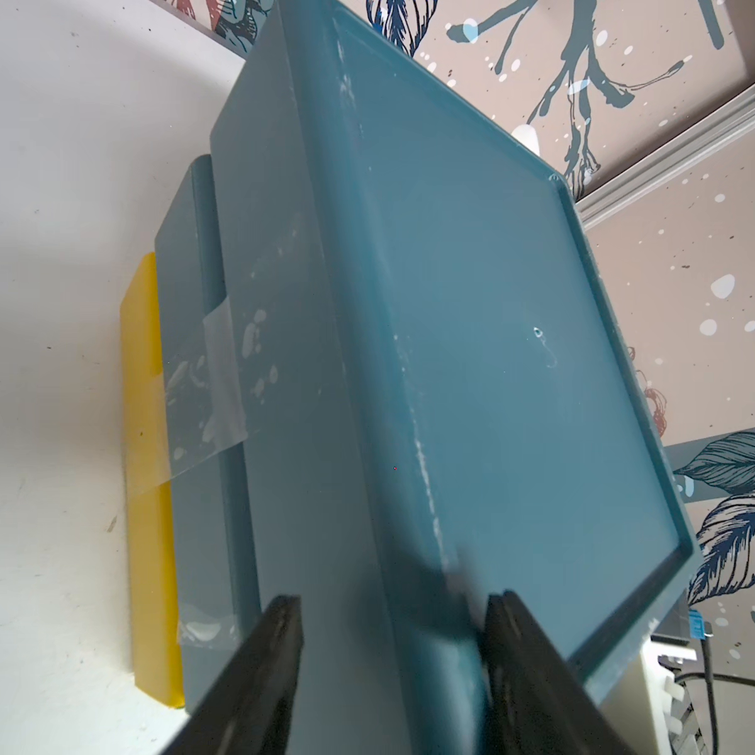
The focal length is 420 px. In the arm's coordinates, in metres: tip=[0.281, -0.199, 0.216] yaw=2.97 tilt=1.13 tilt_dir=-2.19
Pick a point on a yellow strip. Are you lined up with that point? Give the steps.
Yellow strip: at (160, 672)
Going straight down, the gripper lands at: (396, 609)
Gap right in the image ≈ 0.000 m
Gap up in the image ≈ -0.022 m
Image right, in the arm's axes = (cos(yaw), sin(yaw)) = (cos(2.97), sin(2.97)) = (-0.985, 0.171)
Image up, in the arm's axes = (-sin(yaw), cos(yaw)) = (-0.171, -0.985)
Move = gap right × image right + gap up × image up = 0.000 × (-0.985, 0.171) + (-0.022) × (-0.171, -0.985) = (0.004, 0.022) m
Goal = tip + move = (0.281, -0.199) + (0.004, 0.022) = (0.285, -0.177) m
Distance to move = √(0.004² + 0.022²) = 0.022 m
Lined up (within 0.02 m)? 0.022 ≥ 0.02, so no
